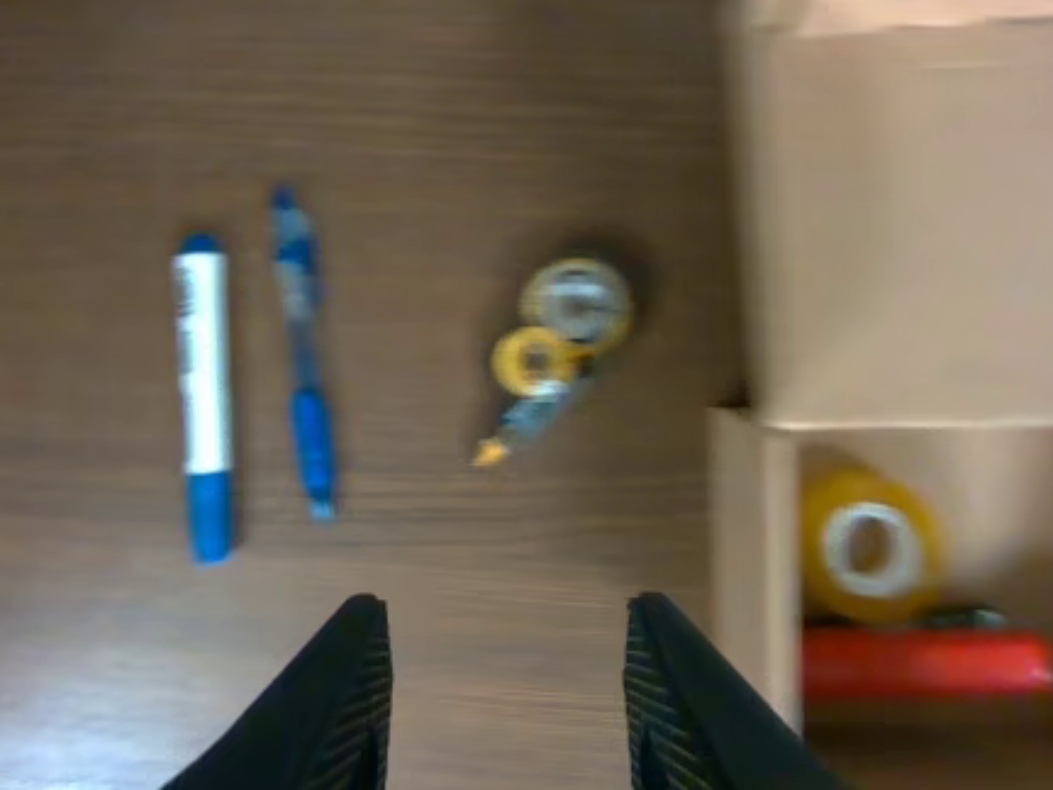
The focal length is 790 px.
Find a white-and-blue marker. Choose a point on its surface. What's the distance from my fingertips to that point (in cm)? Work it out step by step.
Where the fingertips would meet: pixel (509, 633), depth ≈ 9.5 cm
White-and-blue marker: pixel (201, 262), depth ≈ 33.1 cm
Ahead = object depth - fingertip depth = 33.1 - 9.5 = 23.6 cm
Right of the fingertips ≈ -13.2 cm
Down from the fingertips ≈ -7.2 cm
Straight-line distance = √(ahead² + right² + down²) = √(23.6² + (-13.2)² + (-7.2)²) = 28.0 cm
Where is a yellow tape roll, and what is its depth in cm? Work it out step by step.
Position in the image: (871, 530)
Edges: (872, 474), (872, 622)
Span in the image = 622 - 474 = 148 px
True span ≈ 5.7 cm
Depth = focal length × true span / span in the image = 790 × 5.7 / 148 = 30.4 cm
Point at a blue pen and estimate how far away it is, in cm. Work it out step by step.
Position in the image: (291, 227)
Edges: (288, 188), (322, 518)
Span in the image = √((322 - 288)² + (518 - 188)²) = 332 px
True span ≈ 14.3 cm
Depth = focal length × true span / span in the image = 790 × 14.3 / 332 = 34.0 cm
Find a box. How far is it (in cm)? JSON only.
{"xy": [1017, 71], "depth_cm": 24.4}
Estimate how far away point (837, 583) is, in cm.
30.6
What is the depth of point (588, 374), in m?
0.327
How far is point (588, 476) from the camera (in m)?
0.332
